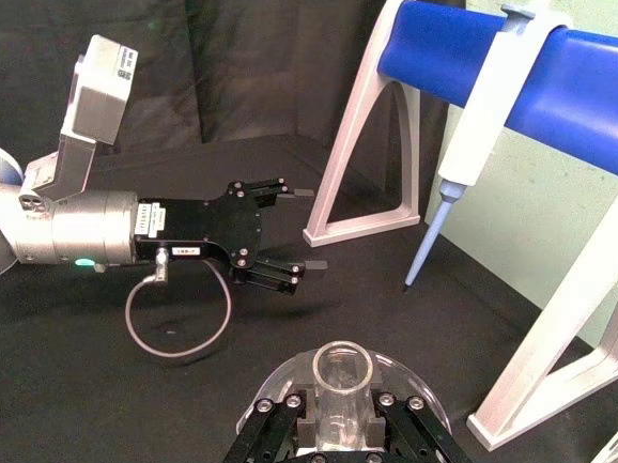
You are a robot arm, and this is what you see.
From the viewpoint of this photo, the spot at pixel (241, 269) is 12.6 inches away.
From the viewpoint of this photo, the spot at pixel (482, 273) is 19.4 inches away.
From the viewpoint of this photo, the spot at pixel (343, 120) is 18.0 inches away.
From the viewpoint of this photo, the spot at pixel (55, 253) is 11.7 inches away.
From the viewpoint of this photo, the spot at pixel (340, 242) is 20.7 inches away.
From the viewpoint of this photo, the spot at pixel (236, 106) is 30.1 inches away.
